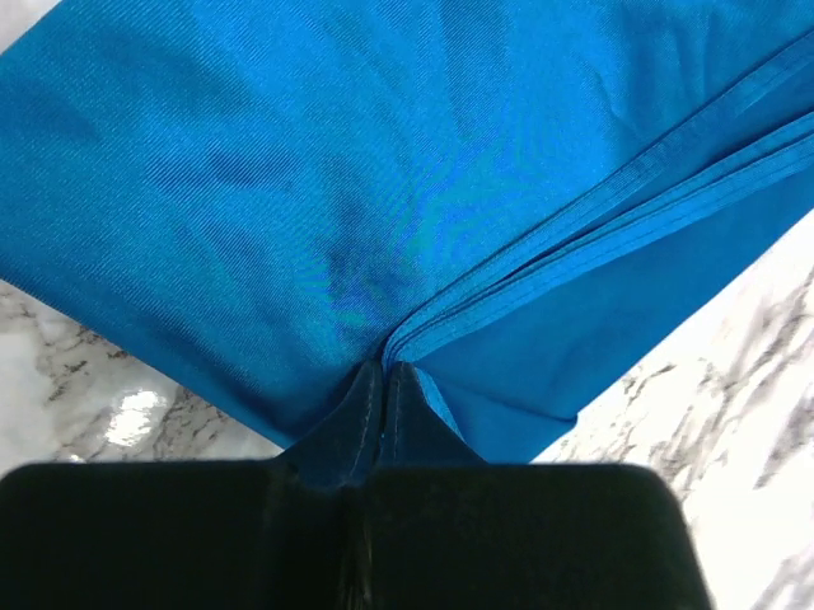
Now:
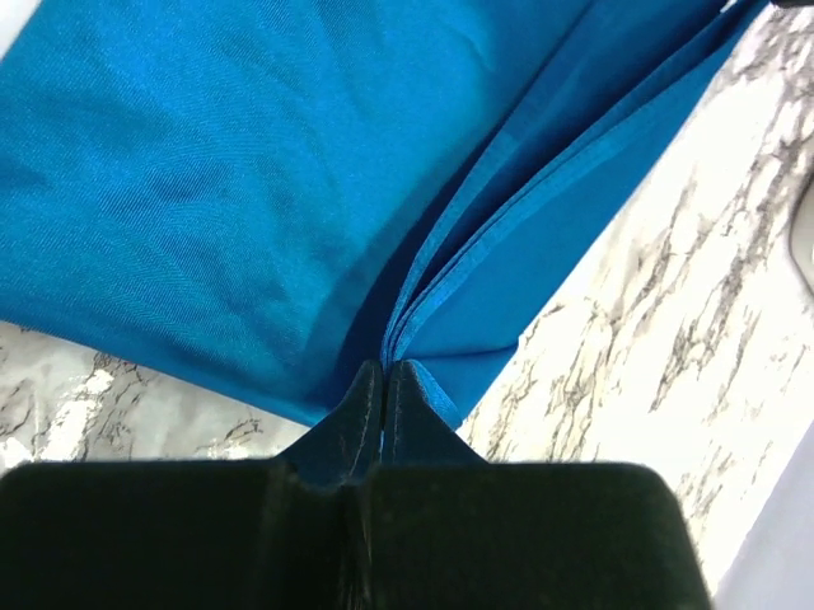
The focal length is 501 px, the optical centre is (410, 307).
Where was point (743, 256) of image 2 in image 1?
out of view
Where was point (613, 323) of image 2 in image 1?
[727, 388]
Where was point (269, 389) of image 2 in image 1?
hidden
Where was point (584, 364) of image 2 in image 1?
[688, 430]
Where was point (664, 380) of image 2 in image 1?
[774, 455]
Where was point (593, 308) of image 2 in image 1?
[706, 370]
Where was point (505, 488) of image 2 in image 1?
on the gripper
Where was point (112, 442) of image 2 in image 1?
hidden
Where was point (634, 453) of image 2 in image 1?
[731, 532]
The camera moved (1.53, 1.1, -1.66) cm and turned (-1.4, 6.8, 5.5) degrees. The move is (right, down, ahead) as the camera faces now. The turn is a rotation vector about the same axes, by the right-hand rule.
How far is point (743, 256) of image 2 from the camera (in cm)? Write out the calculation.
Match in image 1: out of view, so can't triangulate
Depth ≈ 33.1 cm
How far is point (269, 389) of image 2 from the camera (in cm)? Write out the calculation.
Match in image 1: hidden, so can't triangulate
Depth ≈ 17.0 cm
